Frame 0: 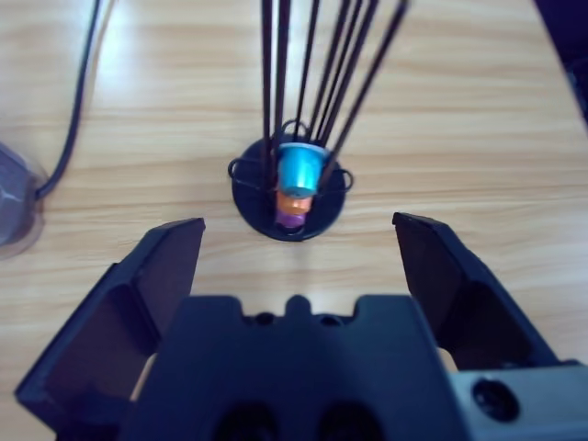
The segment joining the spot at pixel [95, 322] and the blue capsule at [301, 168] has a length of 4.9 inches.
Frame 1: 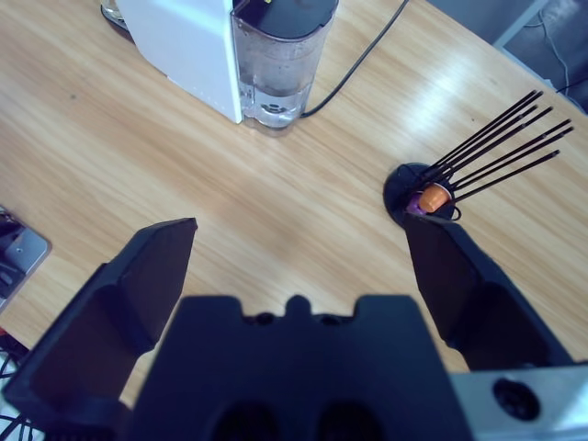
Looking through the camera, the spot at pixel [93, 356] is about 2.5 inches away.
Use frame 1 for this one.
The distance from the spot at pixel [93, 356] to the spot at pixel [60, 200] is 15.2 inches.
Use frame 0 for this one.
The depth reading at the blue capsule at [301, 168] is 6.3 inches.
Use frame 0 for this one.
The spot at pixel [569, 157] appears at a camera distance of 12.8 inches.
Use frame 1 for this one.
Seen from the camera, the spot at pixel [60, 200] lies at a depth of 13.5 inches.
